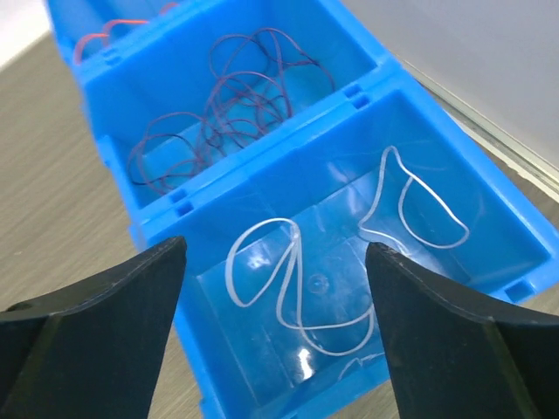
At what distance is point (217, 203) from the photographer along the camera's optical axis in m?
0.226

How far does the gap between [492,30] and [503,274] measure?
21.5 centimetres

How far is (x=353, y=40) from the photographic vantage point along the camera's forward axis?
0.790 feet

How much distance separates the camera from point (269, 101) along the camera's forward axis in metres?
0.362

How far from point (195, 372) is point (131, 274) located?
174mm

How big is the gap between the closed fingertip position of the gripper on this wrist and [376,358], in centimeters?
8.7

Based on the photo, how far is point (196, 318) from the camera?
27.2 centimetres

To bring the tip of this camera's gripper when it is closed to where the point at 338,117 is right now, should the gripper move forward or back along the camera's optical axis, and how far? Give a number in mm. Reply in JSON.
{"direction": "forward", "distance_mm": 73}

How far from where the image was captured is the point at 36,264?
361 millimetres

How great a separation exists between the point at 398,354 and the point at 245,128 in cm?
29.0

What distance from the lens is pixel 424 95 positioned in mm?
214

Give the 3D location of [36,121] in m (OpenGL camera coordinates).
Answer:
(-0.308, 0.110, -0.426)

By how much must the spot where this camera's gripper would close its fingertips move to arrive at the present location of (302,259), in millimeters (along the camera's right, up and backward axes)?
(22, -27, -158)

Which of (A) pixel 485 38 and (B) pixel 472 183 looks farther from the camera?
(A) pixel 485 38

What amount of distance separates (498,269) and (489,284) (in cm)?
2.0

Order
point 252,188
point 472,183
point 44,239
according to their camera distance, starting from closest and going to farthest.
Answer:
1. point 472,183
2. point 252,188
3. point 44,239

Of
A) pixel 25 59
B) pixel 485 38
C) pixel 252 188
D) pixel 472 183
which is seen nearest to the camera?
pixel 472 183

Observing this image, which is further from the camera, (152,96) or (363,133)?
(152,96)

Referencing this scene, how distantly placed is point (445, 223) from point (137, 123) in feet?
0.960

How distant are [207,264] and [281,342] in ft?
0.307

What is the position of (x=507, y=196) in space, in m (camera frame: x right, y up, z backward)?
(0.125, 0.007, -0.186)

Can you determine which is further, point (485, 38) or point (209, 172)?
point (485, 38)

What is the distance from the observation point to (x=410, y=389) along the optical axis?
103 millimetres

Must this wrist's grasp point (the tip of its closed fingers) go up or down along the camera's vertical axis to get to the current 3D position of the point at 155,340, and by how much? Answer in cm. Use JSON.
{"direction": "down", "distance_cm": 2.7}

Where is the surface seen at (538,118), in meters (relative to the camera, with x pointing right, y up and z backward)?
(0.238, 0.084, -0.312)

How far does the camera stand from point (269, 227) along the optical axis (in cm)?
31.0

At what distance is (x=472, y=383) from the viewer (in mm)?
70
